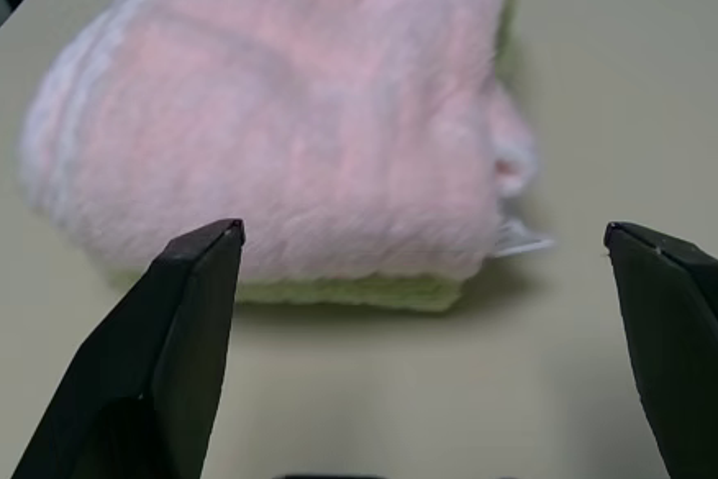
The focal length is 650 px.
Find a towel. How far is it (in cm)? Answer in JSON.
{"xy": [300, 92], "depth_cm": 17.5}
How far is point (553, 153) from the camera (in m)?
0.252
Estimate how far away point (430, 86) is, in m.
0.176
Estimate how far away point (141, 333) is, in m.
0.084
